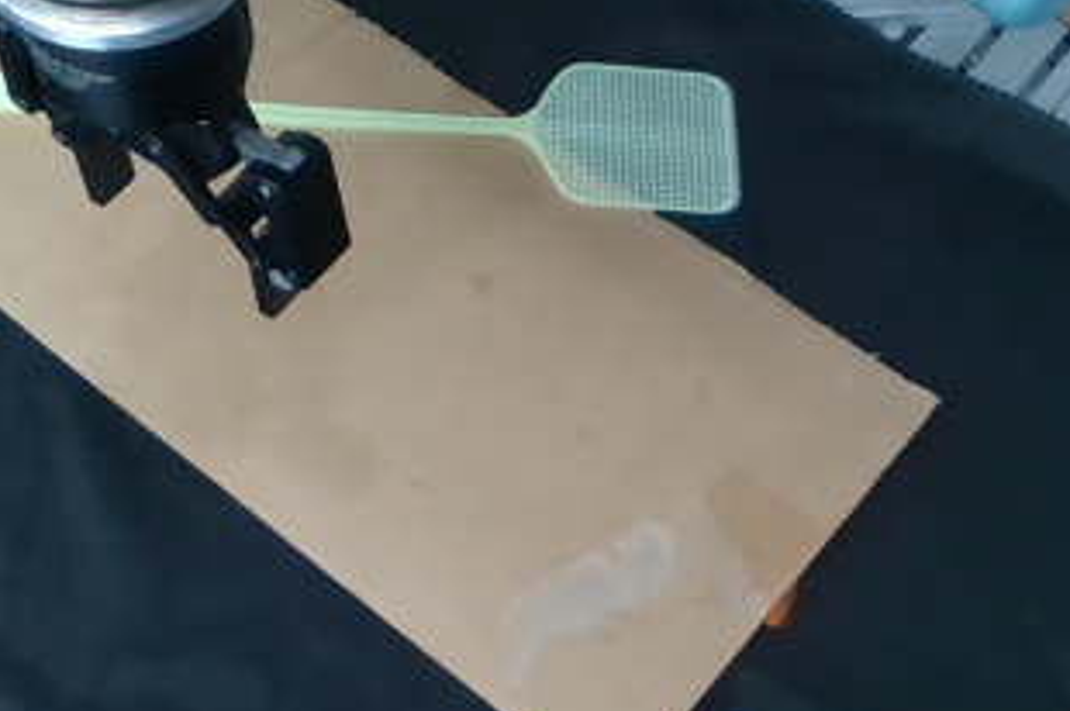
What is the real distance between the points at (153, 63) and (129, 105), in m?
0.021
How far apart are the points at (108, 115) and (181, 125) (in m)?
0.032
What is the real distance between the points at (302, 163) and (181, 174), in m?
0.050
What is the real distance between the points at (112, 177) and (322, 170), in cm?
13.8
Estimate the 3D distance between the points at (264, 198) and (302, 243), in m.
0.025
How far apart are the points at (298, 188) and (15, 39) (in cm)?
13.0
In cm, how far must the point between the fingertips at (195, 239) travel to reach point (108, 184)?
4.3
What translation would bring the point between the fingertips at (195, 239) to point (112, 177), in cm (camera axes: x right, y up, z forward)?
-3.5, 2.6, 0.5
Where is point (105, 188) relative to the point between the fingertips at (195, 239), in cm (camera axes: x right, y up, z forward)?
-3.8, 2.2, 0.4
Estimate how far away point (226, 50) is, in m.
0.528
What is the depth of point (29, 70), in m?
0.601
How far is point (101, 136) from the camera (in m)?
0.633
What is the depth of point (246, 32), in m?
0.539
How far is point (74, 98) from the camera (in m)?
0.527
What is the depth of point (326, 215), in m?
0.574
